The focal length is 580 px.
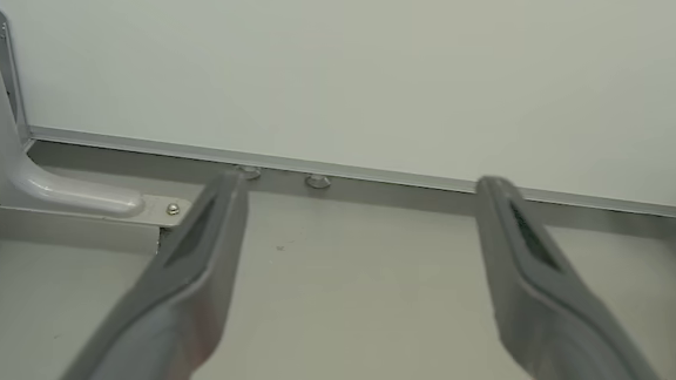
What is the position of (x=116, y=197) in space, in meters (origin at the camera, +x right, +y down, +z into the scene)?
(-0.236, 0.008, 0.618)

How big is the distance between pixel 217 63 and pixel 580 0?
1.391ft

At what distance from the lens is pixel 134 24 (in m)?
0.64

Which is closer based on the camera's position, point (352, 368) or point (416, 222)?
point (352, 368)

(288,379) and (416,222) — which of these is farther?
(416,222)

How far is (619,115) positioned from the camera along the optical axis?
0.72m

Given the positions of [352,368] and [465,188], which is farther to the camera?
[465,188]

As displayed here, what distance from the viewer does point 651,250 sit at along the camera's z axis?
797 millimetres

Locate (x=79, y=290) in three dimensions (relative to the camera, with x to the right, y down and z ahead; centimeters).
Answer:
(-24.7, 9.6, 55.3)

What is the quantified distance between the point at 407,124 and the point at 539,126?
6.68 inches

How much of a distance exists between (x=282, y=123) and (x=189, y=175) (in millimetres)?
145

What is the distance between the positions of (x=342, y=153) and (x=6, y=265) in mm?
402

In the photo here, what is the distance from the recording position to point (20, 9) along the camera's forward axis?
0.63 m

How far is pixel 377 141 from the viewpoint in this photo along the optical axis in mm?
748

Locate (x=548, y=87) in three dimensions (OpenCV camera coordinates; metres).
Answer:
(0.261, -0.127, 0.699)

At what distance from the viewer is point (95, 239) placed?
1.999 ft

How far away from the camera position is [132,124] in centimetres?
72.5

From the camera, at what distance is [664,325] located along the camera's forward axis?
689mm

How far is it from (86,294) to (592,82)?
0.62 meters

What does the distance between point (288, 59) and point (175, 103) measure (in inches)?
6.05

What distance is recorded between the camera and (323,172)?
77.6 cm
